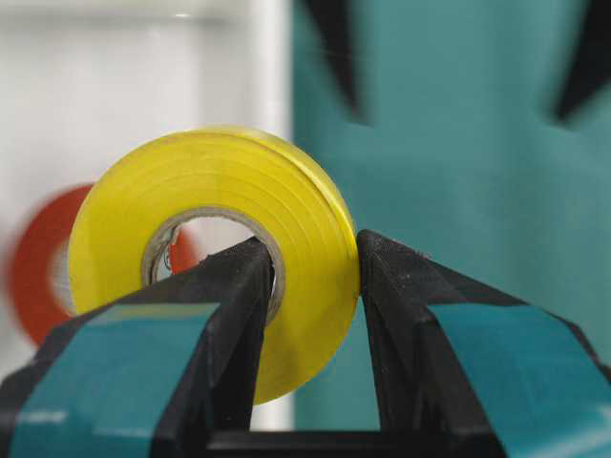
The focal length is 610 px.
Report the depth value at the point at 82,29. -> 0.27m from the camera.
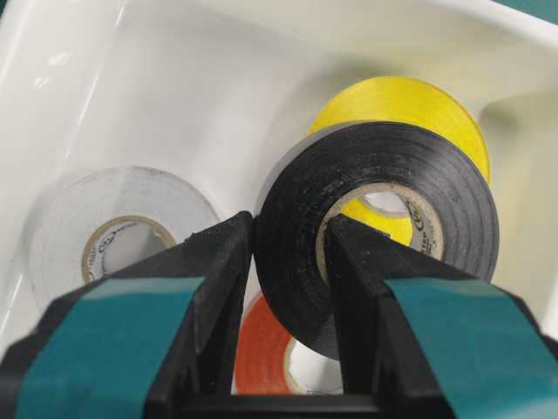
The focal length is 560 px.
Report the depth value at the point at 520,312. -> 0.09m from the camera.
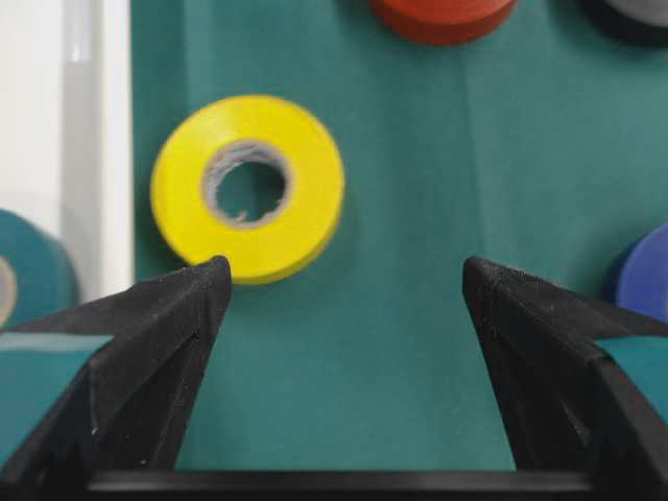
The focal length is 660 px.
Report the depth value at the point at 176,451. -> 0.13m from the camera.
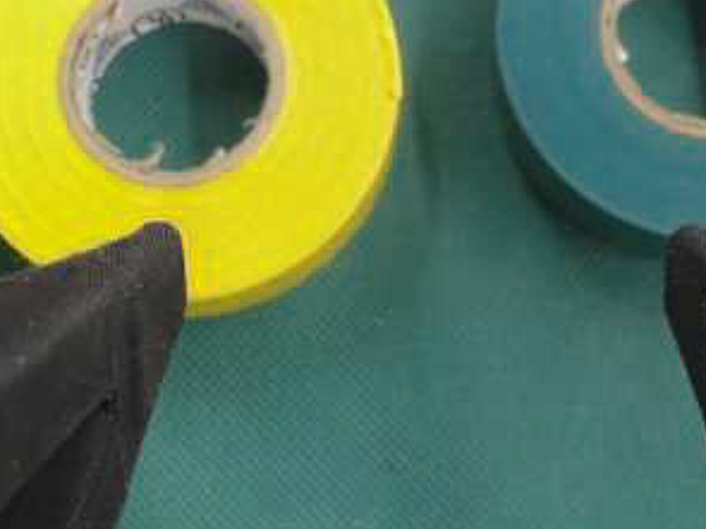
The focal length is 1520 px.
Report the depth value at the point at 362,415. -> 0.25m from the camera.
